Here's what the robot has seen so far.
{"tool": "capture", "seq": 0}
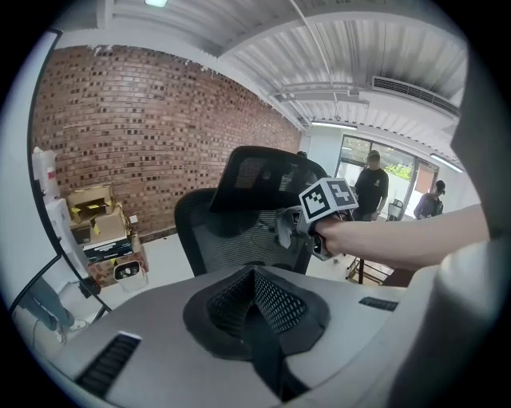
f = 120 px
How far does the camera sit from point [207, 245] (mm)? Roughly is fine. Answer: It's 246 mm away.
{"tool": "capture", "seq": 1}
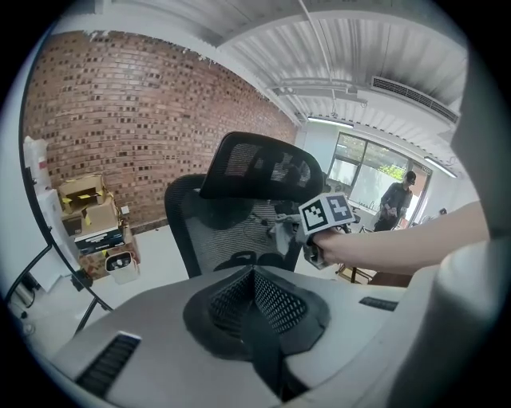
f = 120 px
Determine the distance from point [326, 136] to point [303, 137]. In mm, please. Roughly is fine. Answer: Somewhere around 568 mm.
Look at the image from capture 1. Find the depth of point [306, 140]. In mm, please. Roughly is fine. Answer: About 2682 mm.
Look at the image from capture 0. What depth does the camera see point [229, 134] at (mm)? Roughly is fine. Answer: Roughly 1371 mm.
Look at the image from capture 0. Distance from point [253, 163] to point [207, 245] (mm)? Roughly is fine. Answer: About 198 mm apart.
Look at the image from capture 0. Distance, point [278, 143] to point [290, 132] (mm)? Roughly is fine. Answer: approx 513 mm
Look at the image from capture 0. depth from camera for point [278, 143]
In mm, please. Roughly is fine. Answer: Looks like 2150 mm.
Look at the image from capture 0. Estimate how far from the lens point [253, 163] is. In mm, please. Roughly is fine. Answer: I'd say 203 mm.
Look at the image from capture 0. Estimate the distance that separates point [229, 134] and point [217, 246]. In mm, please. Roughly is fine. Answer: Close to 1485 mm.
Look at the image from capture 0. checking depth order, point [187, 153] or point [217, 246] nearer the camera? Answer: Should be point [217, 246].
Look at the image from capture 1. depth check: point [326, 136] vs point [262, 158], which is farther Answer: Point [326, 136].
